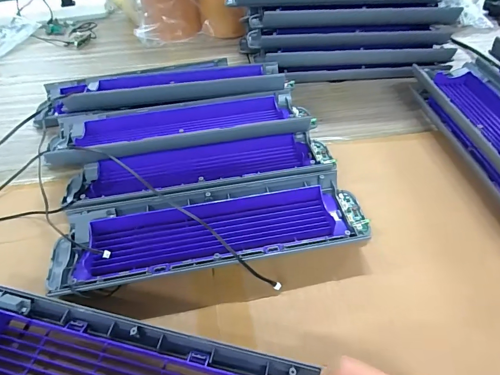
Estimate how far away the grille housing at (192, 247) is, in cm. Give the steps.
Endpoints: (51, 258), (355, 200)
Real size ≈ 29.6 cm
Size in the image = √((355 − 51)² + (258 − 200)²) = 309 px
Focal length ≈ 330 px
Distance from the camera = focal length × real size / size in the image = 330 × 29.6 / 309 = 31.6 cm
